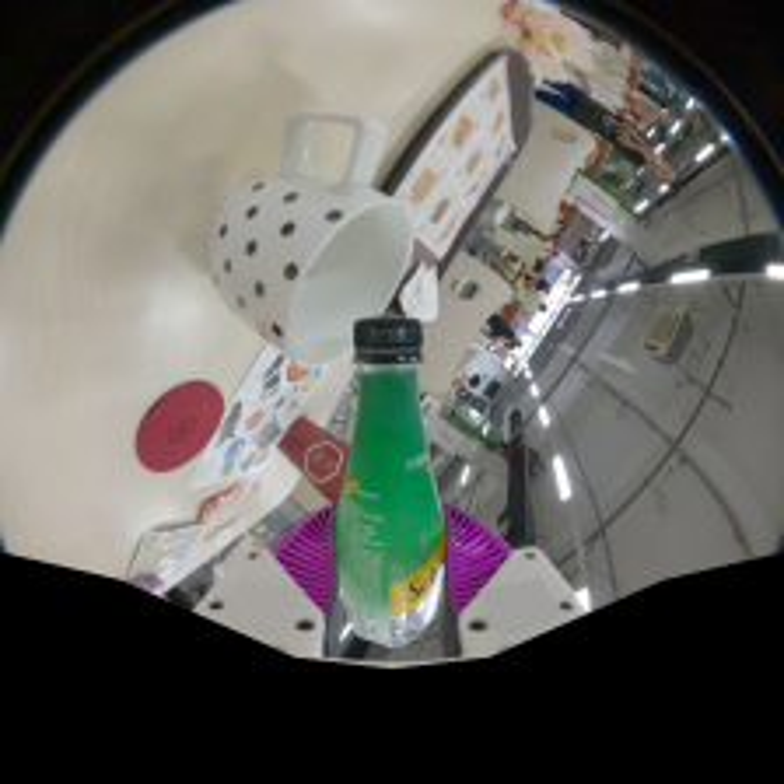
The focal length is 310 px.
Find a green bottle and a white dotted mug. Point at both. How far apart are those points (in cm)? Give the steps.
Green bottle: at (390, 491), depth: about 9.9 cm
White dotted mug: at (309, 246), depth: about 11.7 cm
Difference in the image plane: about 10.1 cm
Depth difference = 11.7 - 9.9 = 1.8 cm
Total distance = sqrt(difference in the image plane^2 + depth difference^2) = sqrt(10.1^2 + 1.8^2) = 10.3 cm
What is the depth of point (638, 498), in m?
2.58
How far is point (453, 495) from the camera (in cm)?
775.6
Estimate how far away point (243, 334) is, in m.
0.23
